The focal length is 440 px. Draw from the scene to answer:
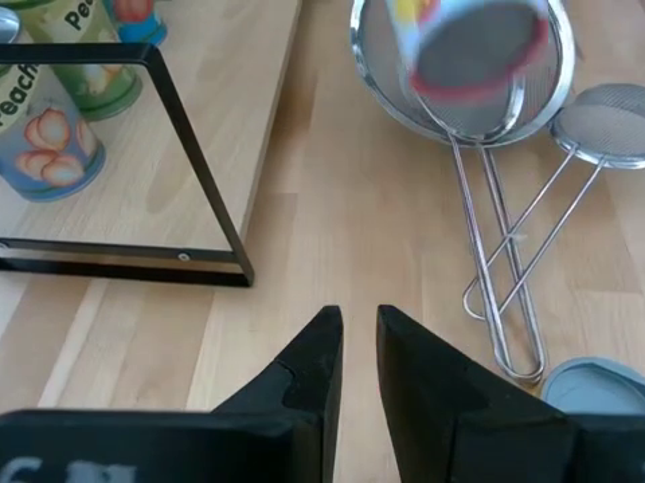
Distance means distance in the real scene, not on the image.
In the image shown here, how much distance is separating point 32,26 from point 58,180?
9.7 cm

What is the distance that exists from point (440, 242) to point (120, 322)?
22.9cm

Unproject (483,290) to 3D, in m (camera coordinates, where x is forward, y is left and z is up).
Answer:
(0.275, -0.101, -0.031)

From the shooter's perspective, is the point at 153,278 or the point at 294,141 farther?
the point at 294,141

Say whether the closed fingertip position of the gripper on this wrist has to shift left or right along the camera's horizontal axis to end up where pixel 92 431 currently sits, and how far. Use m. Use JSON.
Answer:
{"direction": "left", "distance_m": 0.027}

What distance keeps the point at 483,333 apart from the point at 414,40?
0.202m

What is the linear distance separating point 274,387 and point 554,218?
311 mm

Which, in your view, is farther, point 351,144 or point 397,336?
point 351,144

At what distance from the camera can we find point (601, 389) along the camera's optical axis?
0.733ft

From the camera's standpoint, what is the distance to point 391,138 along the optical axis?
0.374 m

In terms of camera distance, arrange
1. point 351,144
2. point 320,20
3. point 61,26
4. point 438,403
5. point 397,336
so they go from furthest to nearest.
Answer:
point 320,20 → point 351,144 → point 61,26 → point 397,336 → point 438,403

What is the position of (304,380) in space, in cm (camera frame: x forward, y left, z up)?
(6.7, 0.3, -2.2)

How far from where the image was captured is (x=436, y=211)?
328 mm

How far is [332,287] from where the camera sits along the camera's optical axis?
0.297 metres

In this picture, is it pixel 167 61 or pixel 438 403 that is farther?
pixel 167 61

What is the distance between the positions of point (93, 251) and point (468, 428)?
0.281 meters

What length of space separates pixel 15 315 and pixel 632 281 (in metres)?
0.421

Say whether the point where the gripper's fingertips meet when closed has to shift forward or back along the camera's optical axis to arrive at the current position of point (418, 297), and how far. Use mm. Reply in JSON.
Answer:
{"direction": "forward", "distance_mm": 180}

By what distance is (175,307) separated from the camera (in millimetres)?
295

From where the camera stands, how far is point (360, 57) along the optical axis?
1.078ft

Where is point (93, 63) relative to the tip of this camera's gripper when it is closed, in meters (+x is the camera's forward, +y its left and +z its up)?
(0.047, 0.092, 0.085)

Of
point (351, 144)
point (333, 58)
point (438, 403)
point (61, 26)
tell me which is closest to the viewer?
point (438, 403)

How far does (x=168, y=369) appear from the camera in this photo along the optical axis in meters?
0.271

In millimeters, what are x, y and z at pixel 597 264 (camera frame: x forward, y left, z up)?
(295, -186, -16)

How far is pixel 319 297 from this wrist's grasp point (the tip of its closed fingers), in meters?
0.185

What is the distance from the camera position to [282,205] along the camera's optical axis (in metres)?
0.339

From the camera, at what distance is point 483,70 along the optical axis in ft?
1.117
